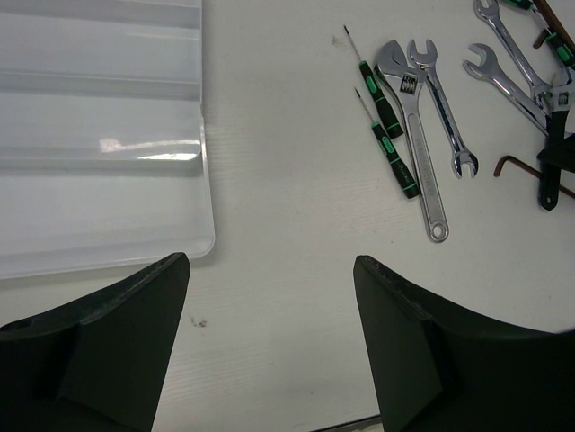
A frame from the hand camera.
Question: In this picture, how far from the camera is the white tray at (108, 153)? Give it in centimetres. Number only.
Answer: 35.5

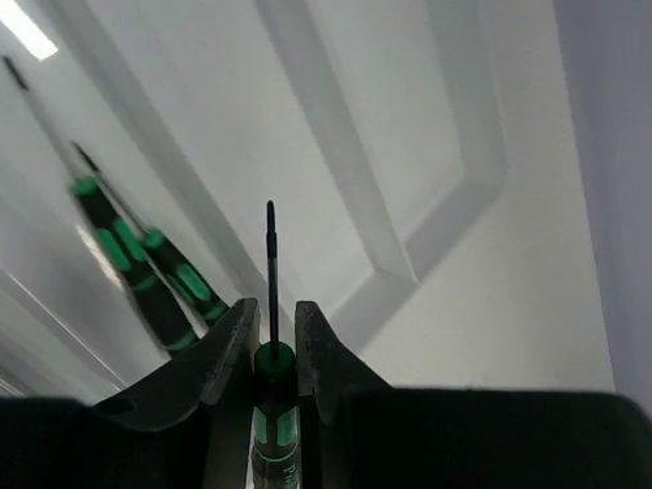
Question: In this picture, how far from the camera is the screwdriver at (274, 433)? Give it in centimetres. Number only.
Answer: 12.8

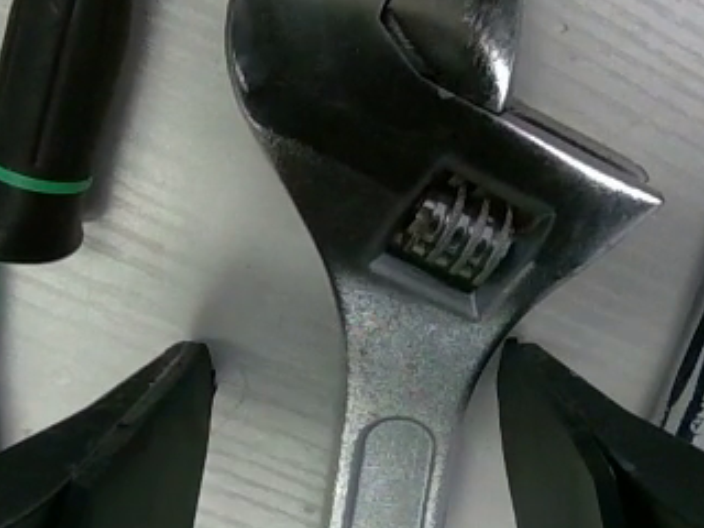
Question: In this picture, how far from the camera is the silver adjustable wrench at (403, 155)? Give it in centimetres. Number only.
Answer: 11.9

